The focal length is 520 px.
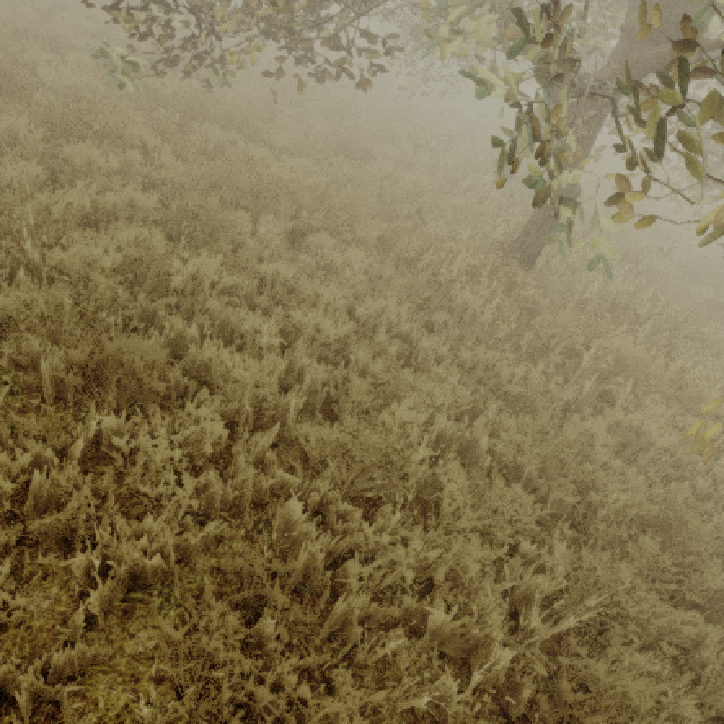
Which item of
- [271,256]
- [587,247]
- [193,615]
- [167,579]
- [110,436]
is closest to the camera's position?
[193,615]

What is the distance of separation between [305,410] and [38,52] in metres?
8.34

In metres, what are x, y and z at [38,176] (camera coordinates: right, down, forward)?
(-3.83, -2.18, 5.77)

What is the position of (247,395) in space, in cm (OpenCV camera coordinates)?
(-91, 26, 395)

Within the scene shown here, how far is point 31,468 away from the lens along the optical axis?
305 cm

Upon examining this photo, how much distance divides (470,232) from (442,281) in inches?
77.6

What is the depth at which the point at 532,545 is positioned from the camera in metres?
4.34

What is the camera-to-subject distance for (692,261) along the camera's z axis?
11.7 meters

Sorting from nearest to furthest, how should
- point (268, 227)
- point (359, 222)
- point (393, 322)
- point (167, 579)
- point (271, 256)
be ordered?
point (167, 579) < point (393, 322) < point (271, 256) < point (268, 227) < point (359, 222)

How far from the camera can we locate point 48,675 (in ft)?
7.76

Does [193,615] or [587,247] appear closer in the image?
[193,615]

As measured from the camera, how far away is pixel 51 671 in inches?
89.3

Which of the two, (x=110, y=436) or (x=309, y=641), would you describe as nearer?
(x=309, y=641)

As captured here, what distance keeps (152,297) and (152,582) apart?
2688 millimetres

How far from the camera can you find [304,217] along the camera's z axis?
723 centimetres

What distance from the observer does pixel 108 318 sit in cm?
392

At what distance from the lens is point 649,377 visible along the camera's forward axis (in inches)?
238

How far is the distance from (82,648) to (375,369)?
10.4ft

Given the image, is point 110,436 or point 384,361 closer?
point 110,436

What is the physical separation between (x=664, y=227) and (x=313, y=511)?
1376 cm

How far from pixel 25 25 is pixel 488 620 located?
11.8m

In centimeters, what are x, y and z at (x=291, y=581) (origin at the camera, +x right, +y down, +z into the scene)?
(-42, 127, 296)

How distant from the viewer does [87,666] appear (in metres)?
2.47
